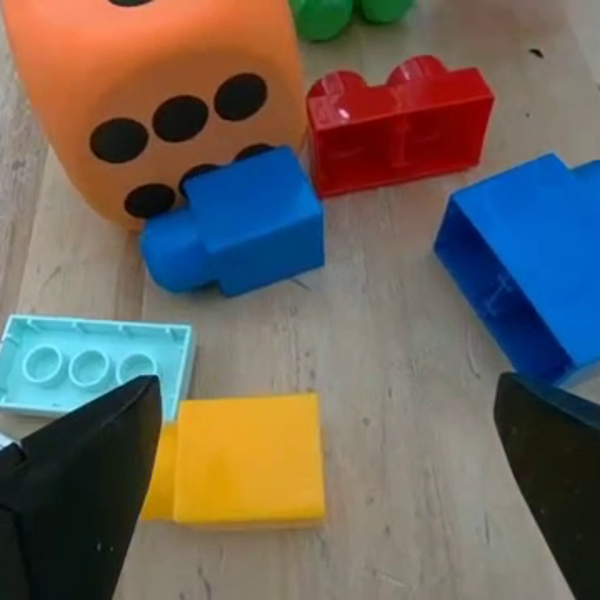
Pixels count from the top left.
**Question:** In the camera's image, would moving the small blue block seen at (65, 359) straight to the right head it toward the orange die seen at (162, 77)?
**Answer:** Yes

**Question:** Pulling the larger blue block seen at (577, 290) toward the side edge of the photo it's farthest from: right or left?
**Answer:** Left

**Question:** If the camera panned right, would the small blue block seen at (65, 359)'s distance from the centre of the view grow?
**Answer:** Yes

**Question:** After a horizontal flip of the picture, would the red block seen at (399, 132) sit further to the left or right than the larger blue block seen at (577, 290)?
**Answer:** Right

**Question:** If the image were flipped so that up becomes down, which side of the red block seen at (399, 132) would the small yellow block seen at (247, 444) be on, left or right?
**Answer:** Left

